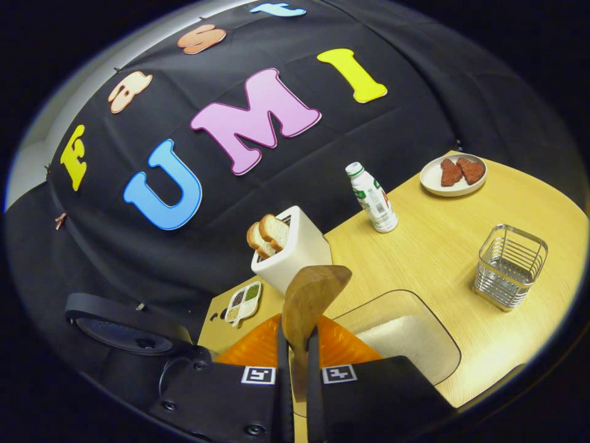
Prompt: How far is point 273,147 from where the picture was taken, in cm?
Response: about 63.2 cm

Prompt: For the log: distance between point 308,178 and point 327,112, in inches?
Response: about 11.2 in

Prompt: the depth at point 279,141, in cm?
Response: about 62.5 cm

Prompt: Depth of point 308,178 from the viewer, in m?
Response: about 0.684 m

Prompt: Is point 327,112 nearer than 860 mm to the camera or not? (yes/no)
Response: yes

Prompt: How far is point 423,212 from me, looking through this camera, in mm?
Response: about 445 mm

